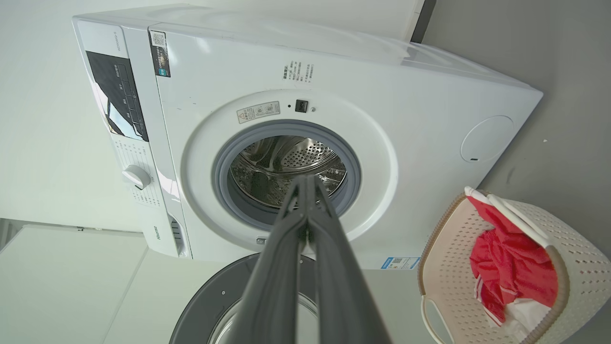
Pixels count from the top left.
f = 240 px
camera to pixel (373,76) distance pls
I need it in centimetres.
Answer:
39.4 centimetres.
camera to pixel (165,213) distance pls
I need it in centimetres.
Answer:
58.2 centimetres.
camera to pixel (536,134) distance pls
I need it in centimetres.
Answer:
47.1 centimetres.
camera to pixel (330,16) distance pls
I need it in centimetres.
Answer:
84.5 centimetres.
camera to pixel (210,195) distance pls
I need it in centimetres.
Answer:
56.8 centimetres.
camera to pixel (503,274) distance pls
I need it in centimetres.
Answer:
43.9 centimetres.
